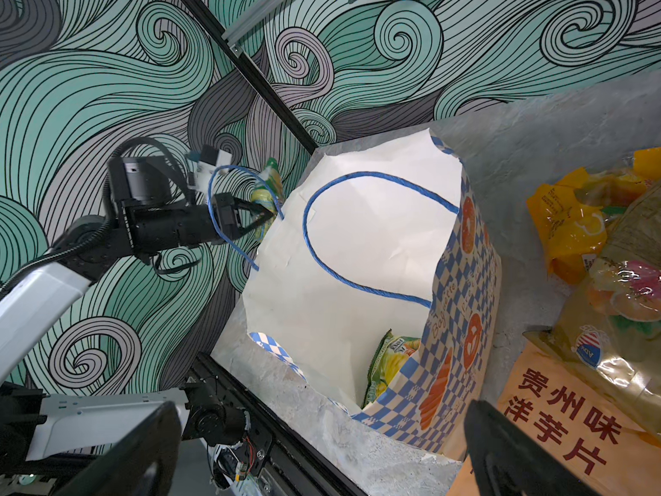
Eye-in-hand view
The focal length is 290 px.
**How far from the tips of my gripper is the upright packet at (390, 359)? Reply in plain English.**
It measures 37.8 cm.

